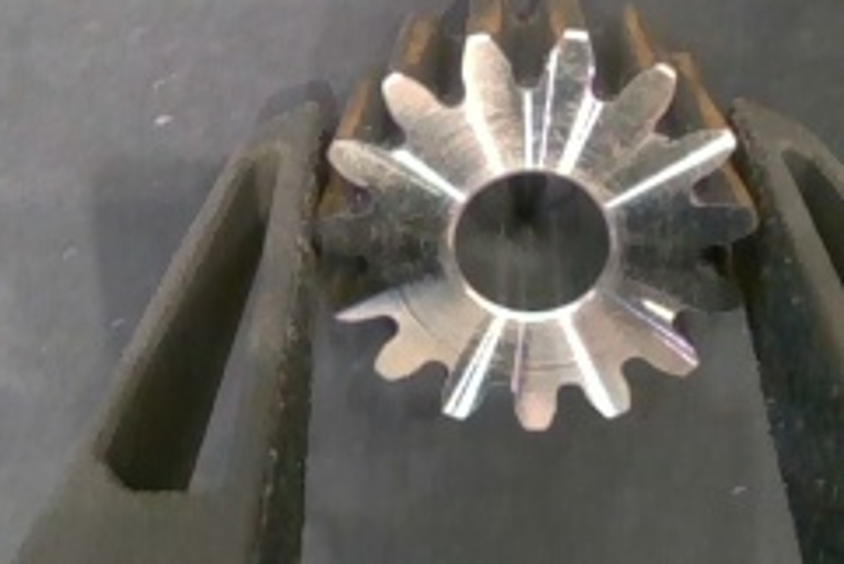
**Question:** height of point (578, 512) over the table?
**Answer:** Its height is 0.000 meters.

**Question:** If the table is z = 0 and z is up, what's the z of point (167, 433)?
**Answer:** Its height is 0.053 meters.

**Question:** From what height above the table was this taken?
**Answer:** It's 0.124 meters up.

